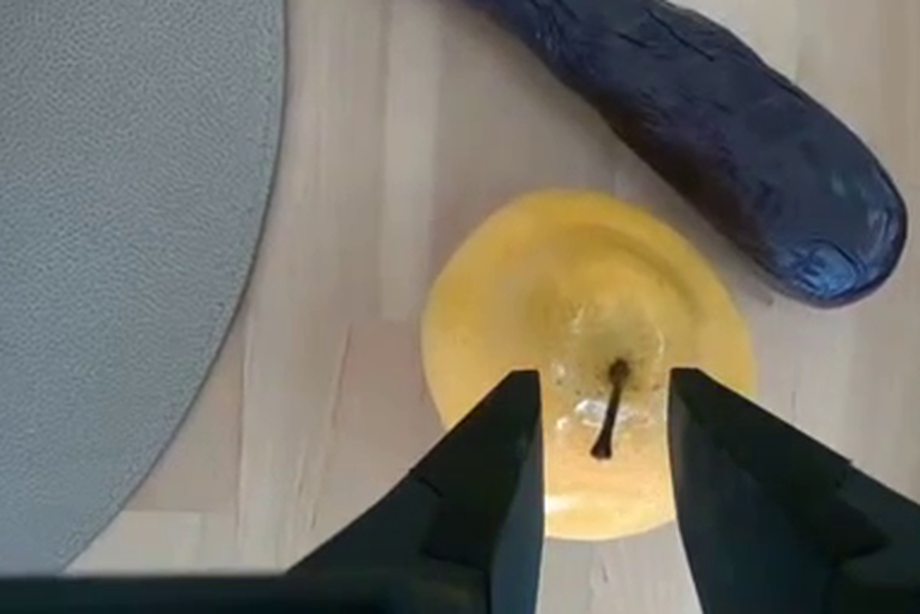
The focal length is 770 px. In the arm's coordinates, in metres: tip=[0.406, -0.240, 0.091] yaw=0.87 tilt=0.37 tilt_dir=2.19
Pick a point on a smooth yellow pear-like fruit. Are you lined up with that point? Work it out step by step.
Smooth yellow pear-like fruit: at (584, 323)
Spot straight below the gripper: (576, 395)
Error right in the picture ≈ 0.002 m
Error up in the picture ≈ 0.011 m
Picture right, in the arm's axes = (cos(yaw), sin(yaw)) = (cos(0.87), sin(0.87)) = (0.645, 0.764)
Picture up, in the arm's axes = (-sin(yaw), cos(yaw)) = (-0.764, 0.645)
Move = error right × picture right + error up × picture up = 0.002 × (0.645, 0.764) + 0.011 × (-0.764, 0.645) = (-0.007, 0.009) m
Goal = tip + move = (0.406, -0.240) + (-0.007, 0.009) = (0.399, -0.231) m
Length of the move = √((-0.007)² + 0.009²) = 0.011 m
Lined up (within 0.02 m)? 0.011 < 0.02, so yes
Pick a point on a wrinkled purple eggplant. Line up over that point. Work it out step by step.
Wrinkled purple eggplant: at (632, 75)
Spot straight below the gripper: (576, 395)
Error right in the picture ≈ 0.021 m
Error up in the picture ≈ 0.065 m
Picture right, in the arm's axes = (cos(yaw), sin(yaw)) = (cos(0.87), sin(0.87)) = (0.645, 0.764)
Picture up, in the arm's axes = (-sin(yaw), cos(yaw)) = (-0.764, 0.645)
Move = error right × picture right + error up × picture up = 0.021 × (0.645, 0.764) + 0.065 × (-0.764, 0.645) = (-0.036, 0.058) m
Goal = tip + move = (0.406, -0.240) + (-0.036, 0.058) = (0.370, -0.182) m
Length of the move = √((-0.036)² + 0.058²) = 0.068 m
Lined up before moving (within 0.02 m)? 0.068 ≥ 0.02, so no
